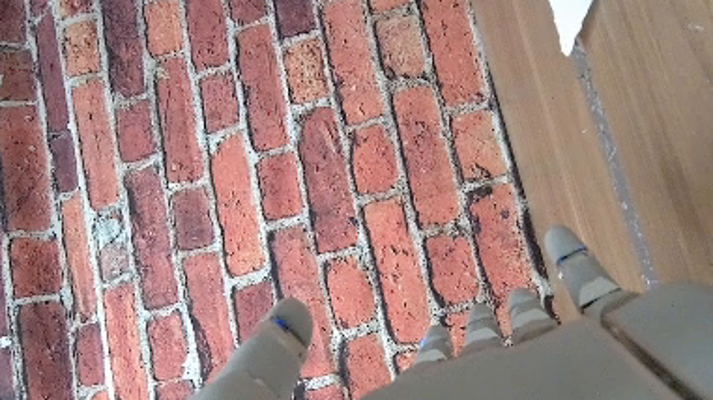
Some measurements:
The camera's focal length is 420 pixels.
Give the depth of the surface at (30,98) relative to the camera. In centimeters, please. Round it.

75cm

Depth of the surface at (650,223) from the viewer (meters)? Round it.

0.21m

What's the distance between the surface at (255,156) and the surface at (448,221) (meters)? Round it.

0.28m

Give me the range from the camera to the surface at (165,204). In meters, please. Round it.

0.64m

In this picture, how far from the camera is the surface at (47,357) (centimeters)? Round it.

65cm

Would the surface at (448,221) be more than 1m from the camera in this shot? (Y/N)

N

